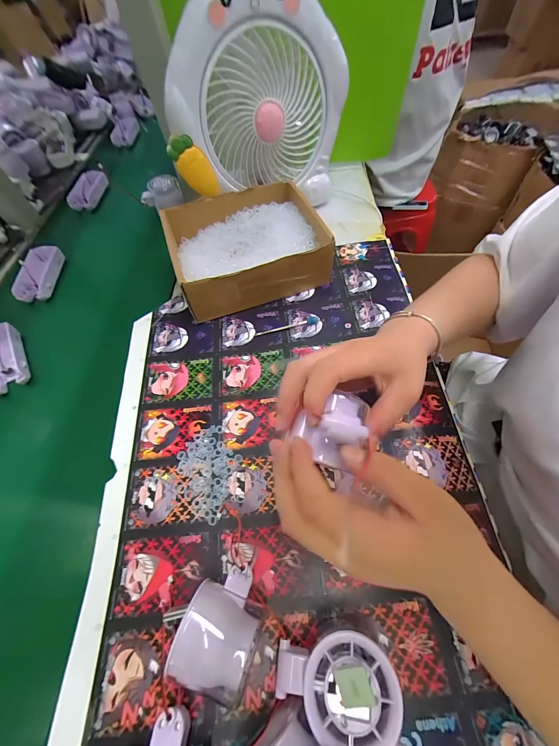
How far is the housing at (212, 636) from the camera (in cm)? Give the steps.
Edges: (234, 568), (199, 693)
Physical span ≈ 10.1 cm
Span in pixels = √((234 - 199)² + (693 - 568)²) = 130 px
Focal length ≈ 290 px
Depth = focal length × physical span / span in pixels = 290 × 10.1 / 130 = 22.5 cm
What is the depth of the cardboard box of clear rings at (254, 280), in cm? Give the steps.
Edges: (173, 270), (327, 226)
Physical span ≈ 23.6 cm
Span in pixels = √((327 - 173)² + (270 - 226)²) = 160 px
Depth = focal length × physical span / span in pixels = 290 × 23.6 / 160 = 42.8 cm
